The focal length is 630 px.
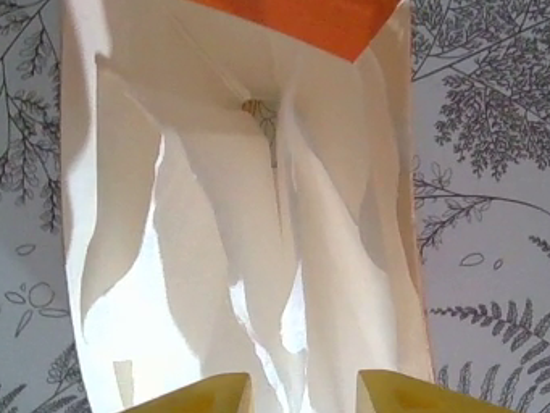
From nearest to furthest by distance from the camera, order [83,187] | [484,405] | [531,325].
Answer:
[484,405]
[83,187]
[531,325]

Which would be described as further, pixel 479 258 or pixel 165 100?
pixel 479 258

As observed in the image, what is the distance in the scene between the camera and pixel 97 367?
4.41 inches

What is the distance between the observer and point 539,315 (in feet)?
0.712

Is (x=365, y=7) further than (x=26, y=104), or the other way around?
(x=26, y=104)

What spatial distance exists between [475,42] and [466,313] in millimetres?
96

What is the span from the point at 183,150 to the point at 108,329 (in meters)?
0.034

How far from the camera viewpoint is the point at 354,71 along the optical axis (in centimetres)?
9.4

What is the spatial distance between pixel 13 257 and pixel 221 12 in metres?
0.147

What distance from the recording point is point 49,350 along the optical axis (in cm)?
21.3

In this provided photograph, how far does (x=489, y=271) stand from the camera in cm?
21.7

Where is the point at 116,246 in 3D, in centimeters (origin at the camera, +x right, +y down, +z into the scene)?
(-2.6, 0.6, 10.4)

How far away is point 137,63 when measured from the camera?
0.337 feet

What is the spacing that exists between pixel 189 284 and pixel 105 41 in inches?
1.66

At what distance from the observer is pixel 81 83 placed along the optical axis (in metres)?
0.101

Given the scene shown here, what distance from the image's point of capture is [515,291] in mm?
217

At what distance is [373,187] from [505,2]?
0.159 meters

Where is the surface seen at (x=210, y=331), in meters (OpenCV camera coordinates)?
(-0.011, 0.022, 0.112)

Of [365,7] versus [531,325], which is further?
[531,325]

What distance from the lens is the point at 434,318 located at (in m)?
0.216

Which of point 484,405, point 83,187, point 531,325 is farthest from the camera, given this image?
point 531,325

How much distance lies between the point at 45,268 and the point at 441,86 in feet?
0.491

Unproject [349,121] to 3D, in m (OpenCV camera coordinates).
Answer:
(0.011, -0.013, 0.096)
